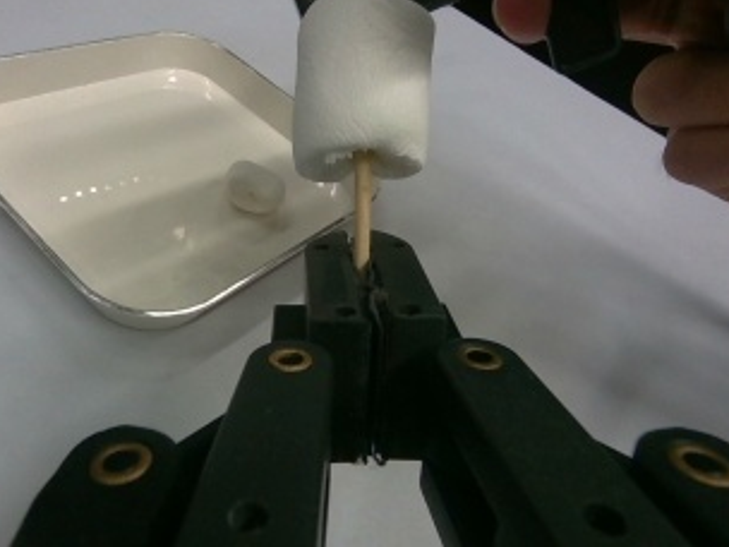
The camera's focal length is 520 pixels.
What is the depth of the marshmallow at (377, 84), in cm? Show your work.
Actual span ≈ 2.8 cm
Edge pixels: (295, 80), (427, 88)
Span in pixels = √((427 - 295)² + (88 - 80)²) = 132 px
Depth = focal length · actual span / span in pixels = 520 · 2.8 / 132 = 11.0 cm
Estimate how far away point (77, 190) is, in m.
0.21
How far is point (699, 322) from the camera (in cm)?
27.7
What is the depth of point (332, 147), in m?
0.11
